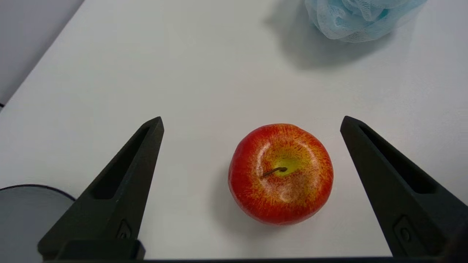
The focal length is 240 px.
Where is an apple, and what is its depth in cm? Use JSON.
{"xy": [280, 167], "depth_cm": 16.3}
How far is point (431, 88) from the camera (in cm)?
23.9
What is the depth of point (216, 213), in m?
0.223
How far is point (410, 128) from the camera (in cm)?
22.8
